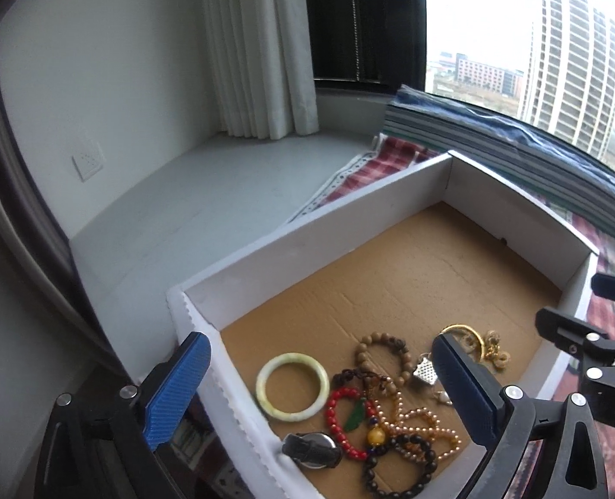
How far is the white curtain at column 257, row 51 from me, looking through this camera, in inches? about 22.3 in
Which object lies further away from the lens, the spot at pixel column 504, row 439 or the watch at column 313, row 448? the watch at column 313, row 448
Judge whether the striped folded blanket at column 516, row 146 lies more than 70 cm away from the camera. no
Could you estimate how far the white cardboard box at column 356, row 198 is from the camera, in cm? about 31.5 cm
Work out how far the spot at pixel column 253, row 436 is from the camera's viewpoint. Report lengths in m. about 0.150 m
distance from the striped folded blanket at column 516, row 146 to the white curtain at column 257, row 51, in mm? about 692 mm
